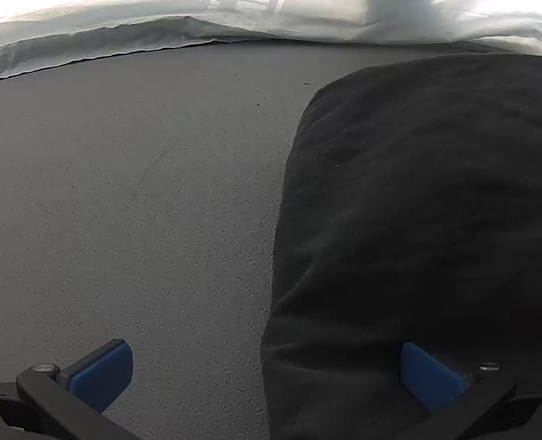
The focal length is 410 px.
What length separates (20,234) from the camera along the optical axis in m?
0.22

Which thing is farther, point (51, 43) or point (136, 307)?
point (51, 43)

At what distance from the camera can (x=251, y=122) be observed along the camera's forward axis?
0.28m

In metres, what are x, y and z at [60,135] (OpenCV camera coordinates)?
(-0.157, -0.065, 0.274)

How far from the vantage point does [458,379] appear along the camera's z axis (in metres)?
0.09

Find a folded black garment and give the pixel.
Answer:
[485, 205]

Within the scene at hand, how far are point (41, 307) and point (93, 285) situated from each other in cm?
3.2

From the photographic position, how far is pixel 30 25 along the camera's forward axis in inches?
13.53

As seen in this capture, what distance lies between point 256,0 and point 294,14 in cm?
3.9

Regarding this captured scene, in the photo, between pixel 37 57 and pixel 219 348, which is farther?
pixel 37 57

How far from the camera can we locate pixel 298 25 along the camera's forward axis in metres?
0.35

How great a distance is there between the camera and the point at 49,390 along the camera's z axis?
7.8cm

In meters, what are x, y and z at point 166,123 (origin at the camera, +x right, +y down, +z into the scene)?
(-0.074, -0.069, 0.278)

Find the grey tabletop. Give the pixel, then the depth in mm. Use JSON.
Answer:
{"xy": [49, 205], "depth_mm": 232}

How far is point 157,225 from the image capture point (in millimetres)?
222

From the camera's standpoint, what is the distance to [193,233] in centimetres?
21.8

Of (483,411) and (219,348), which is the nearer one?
(483,411)

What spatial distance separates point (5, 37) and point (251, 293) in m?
0.39

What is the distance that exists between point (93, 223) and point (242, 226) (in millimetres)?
88
